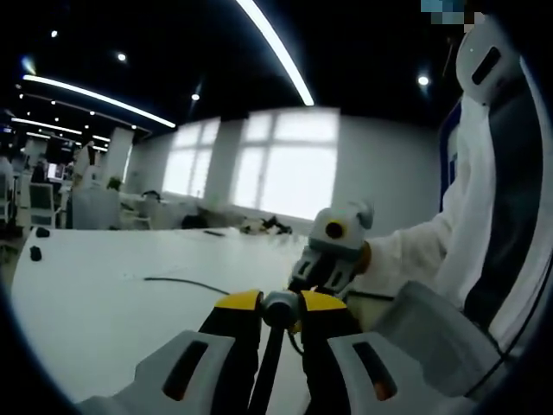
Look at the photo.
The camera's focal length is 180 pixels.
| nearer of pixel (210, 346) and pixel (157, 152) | pixel (210, 346) |
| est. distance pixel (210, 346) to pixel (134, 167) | 5.95 m |
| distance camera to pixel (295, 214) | 2.54 m |
